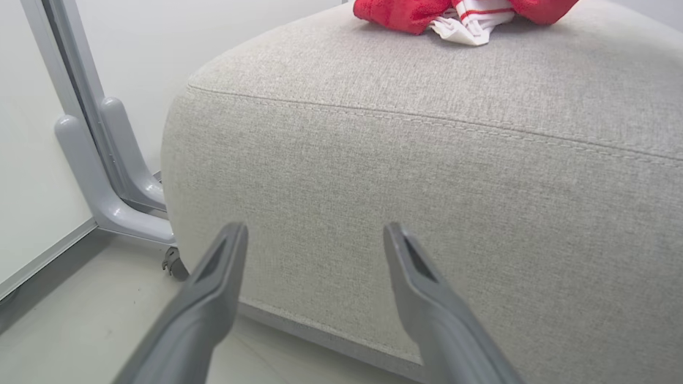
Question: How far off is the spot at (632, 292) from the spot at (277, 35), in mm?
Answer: 363

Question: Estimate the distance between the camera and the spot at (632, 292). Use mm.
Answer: 217

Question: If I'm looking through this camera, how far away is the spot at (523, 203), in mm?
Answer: 224

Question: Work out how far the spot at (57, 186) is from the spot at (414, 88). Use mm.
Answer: 521

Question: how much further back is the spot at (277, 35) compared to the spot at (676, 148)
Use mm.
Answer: 164

